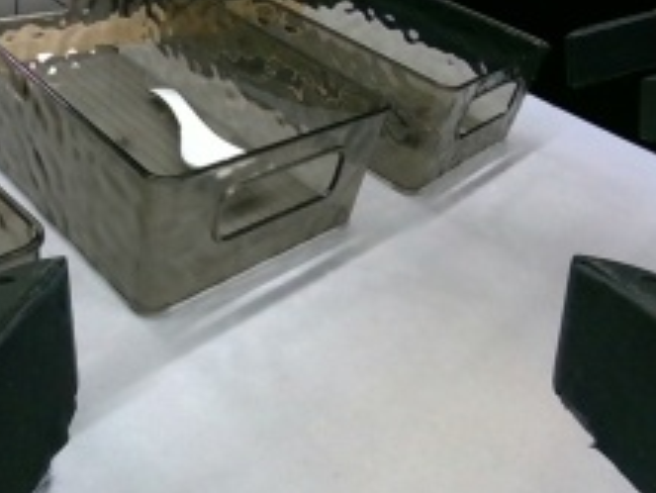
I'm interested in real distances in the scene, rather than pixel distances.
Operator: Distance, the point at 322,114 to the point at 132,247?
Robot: 6 inches.
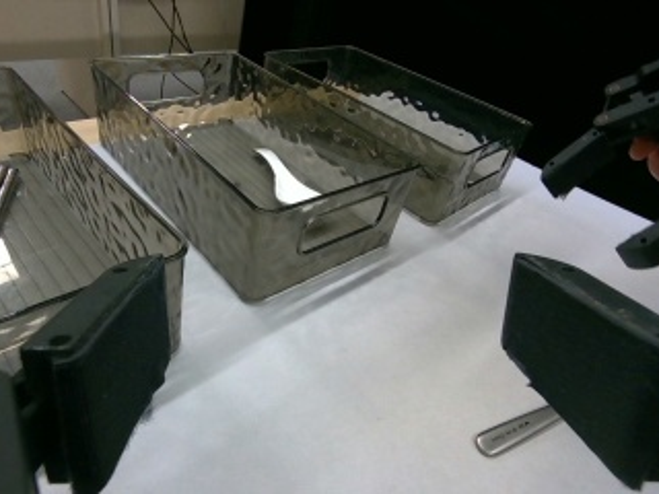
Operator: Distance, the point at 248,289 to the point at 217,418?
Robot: 3 inches.
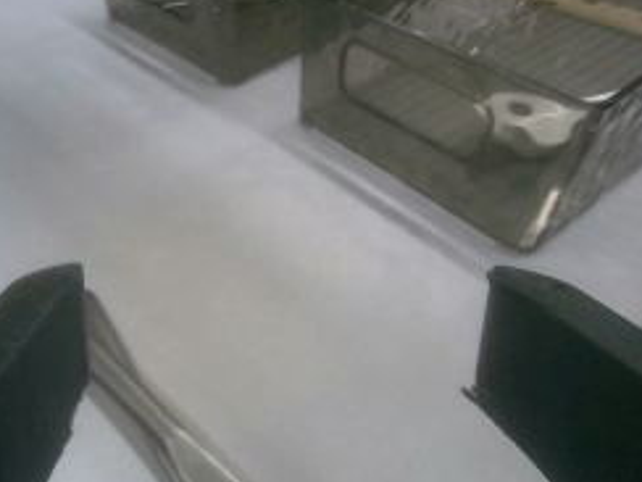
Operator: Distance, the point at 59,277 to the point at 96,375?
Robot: 5 inches.
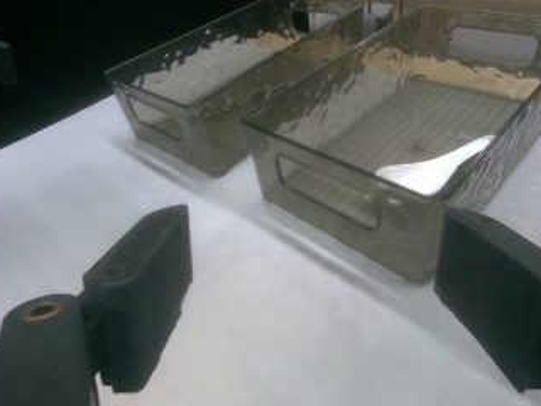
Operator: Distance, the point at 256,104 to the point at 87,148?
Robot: 8 inches.
